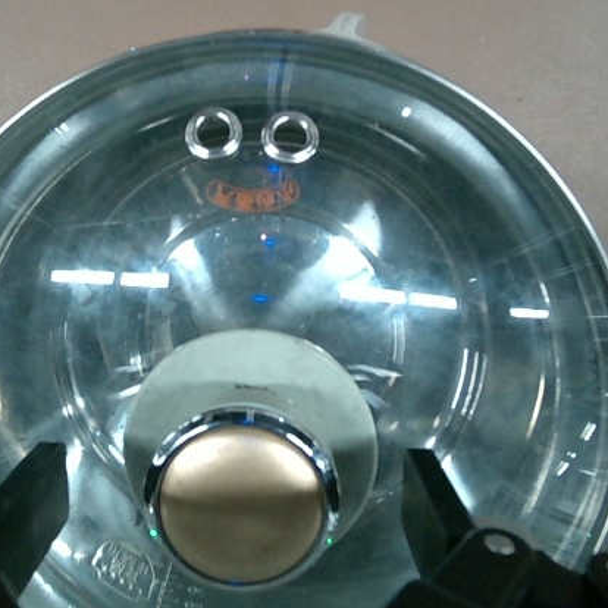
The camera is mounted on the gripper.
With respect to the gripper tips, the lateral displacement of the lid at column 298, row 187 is 1.8 centimetres to the right.
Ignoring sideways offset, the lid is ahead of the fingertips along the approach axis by 1.5 centimetres.
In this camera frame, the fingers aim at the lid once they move up.
